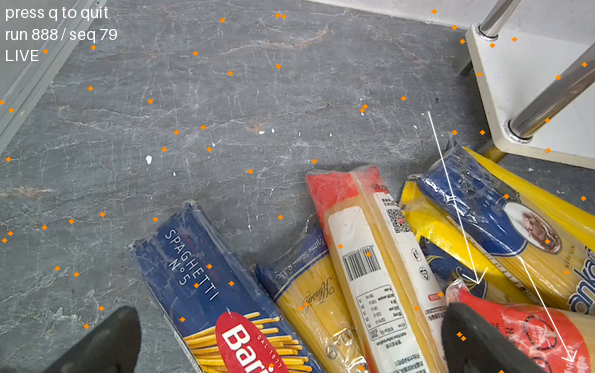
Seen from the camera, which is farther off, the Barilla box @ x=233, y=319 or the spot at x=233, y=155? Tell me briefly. The spot at x=233, y=155.
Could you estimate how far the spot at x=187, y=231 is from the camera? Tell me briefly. About 10.9 inches.
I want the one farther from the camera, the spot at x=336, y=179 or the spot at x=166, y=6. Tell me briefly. I'd go with the spot at x=166, y=6.
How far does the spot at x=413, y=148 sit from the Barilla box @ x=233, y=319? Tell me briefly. Estimated: 11.1 inches.
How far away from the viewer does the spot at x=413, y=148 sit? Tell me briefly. Roughly 15.5 inches.
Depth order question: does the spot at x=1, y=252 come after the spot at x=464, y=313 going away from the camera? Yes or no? yes
